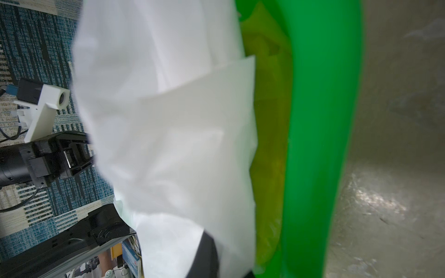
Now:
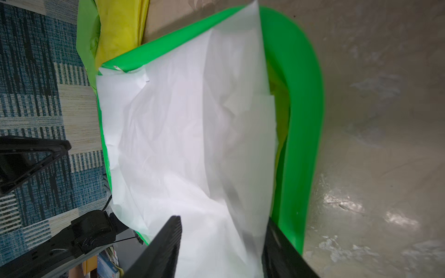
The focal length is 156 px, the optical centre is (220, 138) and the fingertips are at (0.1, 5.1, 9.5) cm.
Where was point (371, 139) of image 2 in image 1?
[439, 121]
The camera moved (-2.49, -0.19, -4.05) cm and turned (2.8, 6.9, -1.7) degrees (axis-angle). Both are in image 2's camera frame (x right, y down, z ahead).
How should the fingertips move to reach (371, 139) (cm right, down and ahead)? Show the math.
Same point in image 1: (439, 121)
Lens distortion: small
With the camera's turn undone = (439, 121) rotated by (-2.8, -6.9, 1.7) degrees = (391, 136)
Disparity in x = 391 − 371 = 20 px
Pixels from centre = 391 − 220 = 171 px
Depth = (focal length × move right − pixels from centre × move ahead) ÷ disparity = (156 × (-2.49) − 171 × (-4.05)) ÷ 20 = (-388.44 − (-692.55)) ÷ 20 = 304.11 ÷ 20 = 15.2 cm
Right of the camera = (x − centre x) × depth ÷ focal length = (371 − 220) × 15.2 ÷ 156 = 14.7 cm
Down from the camera = (y − centre y) × depth ÷ focal length = (139 − 138) × 15.2 ÷ 156 = 0.1 cm
Offset = (right, down, depth) − fingertips = (14.7, 0.1, 15.2) − (0.1, 5.1, 9.5) = (14.6, -5.0, 5.7) cm
Between the fingers? no
